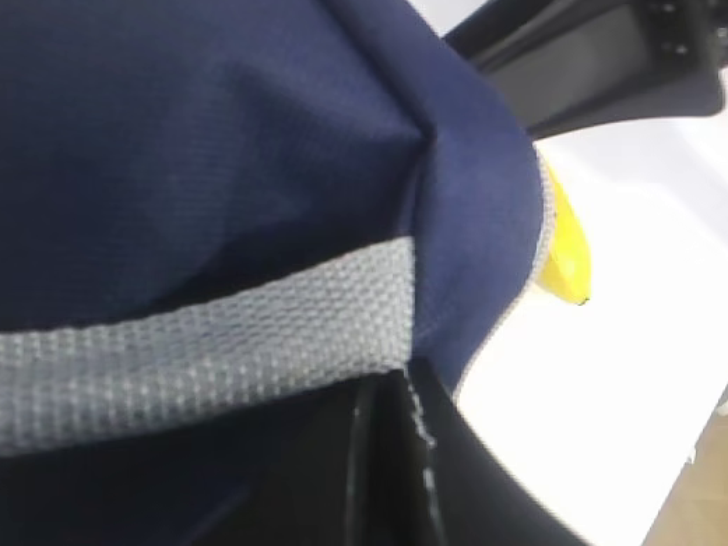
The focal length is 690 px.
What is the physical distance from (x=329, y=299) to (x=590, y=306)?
1.097 ft

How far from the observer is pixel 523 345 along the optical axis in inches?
14.88

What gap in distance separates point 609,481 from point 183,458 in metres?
0.325

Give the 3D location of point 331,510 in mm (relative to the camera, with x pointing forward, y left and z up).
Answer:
(75, 3, -25)

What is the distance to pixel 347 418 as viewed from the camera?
9.5cm

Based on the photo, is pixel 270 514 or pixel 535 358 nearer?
pixel 270 514

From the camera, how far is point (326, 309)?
10.1cm

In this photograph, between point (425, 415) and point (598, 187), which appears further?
point (598, 187)

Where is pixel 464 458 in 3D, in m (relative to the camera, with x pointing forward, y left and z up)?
(0.085, -0.012, -0.022)

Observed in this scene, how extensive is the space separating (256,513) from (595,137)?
16.84 inches

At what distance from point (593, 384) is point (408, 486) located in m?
0.333

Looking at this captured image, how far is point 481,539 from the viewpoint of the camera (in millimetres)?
69

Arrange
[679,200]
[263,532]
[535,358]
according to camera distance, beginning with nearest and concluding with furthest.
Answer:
[263,532], [535,358], [679,200]

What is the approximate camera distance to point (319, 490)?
79mm

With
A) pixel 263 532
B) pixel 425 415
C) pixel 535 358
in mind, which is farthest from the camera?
pixel 535 358

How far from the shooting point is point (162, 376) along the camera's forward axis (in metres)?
0.098

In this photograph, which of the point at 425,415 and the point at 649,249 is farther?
the point at 649,249

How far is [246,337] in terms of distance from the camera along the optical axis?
0.329 ft

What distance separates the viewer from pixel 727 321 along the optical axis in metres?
0.453

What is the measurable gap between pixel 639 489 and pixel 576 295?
0.109 meters

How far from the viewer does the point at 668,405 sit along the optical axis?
41.0 centimetres

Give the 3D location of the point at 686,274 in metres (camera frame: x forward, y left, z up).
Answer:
(0.450, -0.210, -0.001)

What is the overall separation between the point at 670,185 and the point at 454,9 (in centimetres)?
19.0
